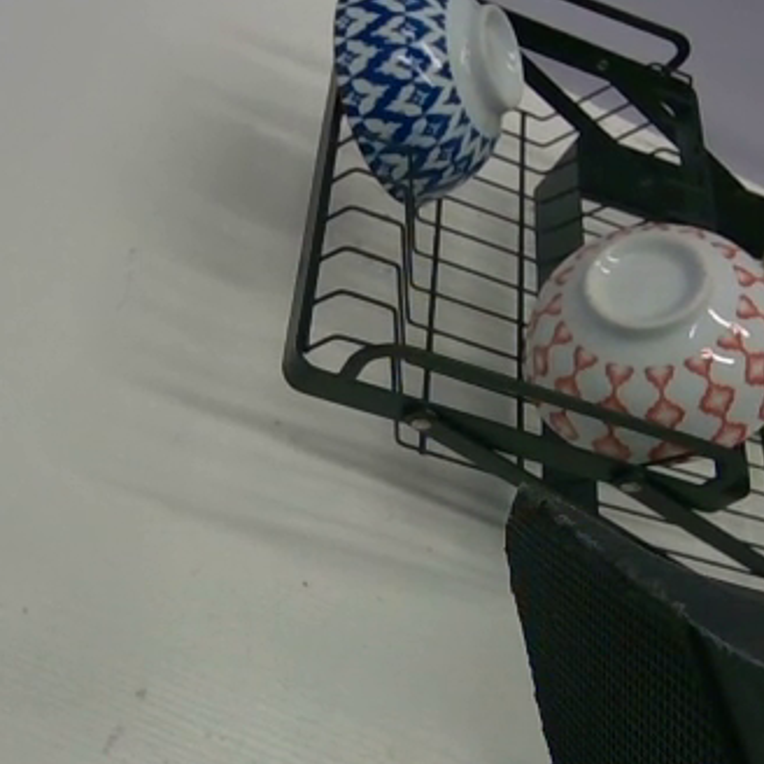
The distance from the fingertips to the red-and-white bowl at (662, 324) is 0.273 m.
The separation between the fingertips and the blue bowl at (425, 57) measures 0.309 m.
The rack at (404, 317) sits 0.279 m from the gripper's fingertips.
